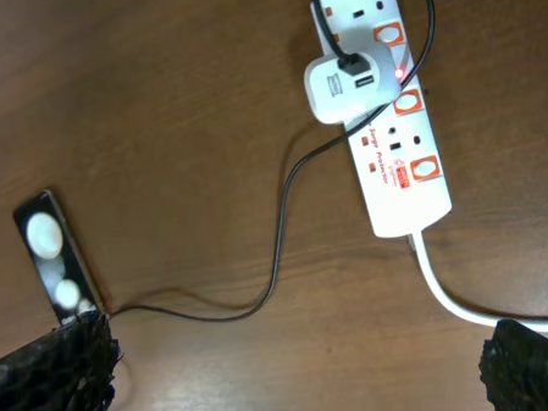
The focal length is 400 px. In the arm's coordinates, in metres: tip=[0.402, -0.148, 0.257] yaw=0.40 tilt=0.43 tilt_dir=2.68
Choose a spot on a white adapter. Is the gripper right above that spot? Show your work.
White adapter: at (349, 88)
Going straight down, the gripper lands at: (389, 202)
Offset right in the picture ~ -0.028 m
Offset up in the picture ~ 0.088 m
Picture right, in the arm's axes = (cos(yaw), sin(yaw)) = (cos(0.40), sin(0.40)) = (0.921, 0.389)
Picture up, in the arm's axes = (-sin(yaw), cos(yaw)) = (-0.389, 0.921)
Move = offset right * picture right + offset up * picture up = -0.028 * (0.921, 0.389) + 0.088 * (-0.389, 0.921) = (-0.060, 0.070) m
New position = tip + move = (0.402, -0.148) + (-0.060, 0.070) = (0.342, -0.078) m
Length of the move = sqrt((-0.060)**2 + 0.070**2) = 0.092 m
Lined up (within 0.02 m)? 0.092 >= 0.02, so no
